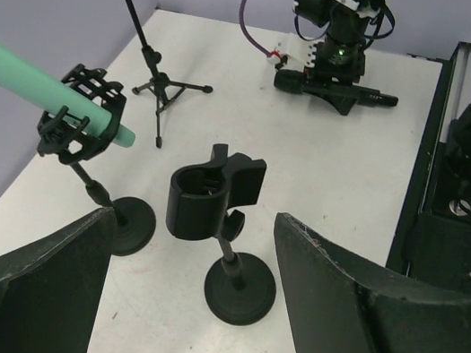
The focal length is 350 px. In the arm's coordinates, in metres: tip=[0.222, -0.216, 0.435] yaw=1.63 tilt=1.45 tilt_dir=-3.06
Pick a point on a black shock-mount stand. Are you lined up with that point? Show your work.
Black shock-mount stand: at (235, 288)
Spot straight below the gripper: (248, 347)
Gap right in the image ≈ -0.015 m
Gap up in the image ≈ 0.079 m
Image right, in the arm's axes = (cos(yaw), sin(yaw)) = (cos(1.63), sin(1.63)) = (-0.059, 0.998)
Image up, in the arm's axes = (-sin(yaw), cos(yaw)) = (-0.998, -0.059)
Move = gap right × image right + gap up × image up = -0.015 × (-0.059, 0.998) + 0.079 × (-0.998, -0.059) = (-0.078, -0.020) m
Goal = tip + move = (0.222, -0.216) + (-0.078, -0.020) = (0.144, -0.236) m
Length of the move = √((-0.078)² + (-0.020)²) = 0.081 m
Lined up (within 0.02 m)? 0.081 ≥ 0.02, so no
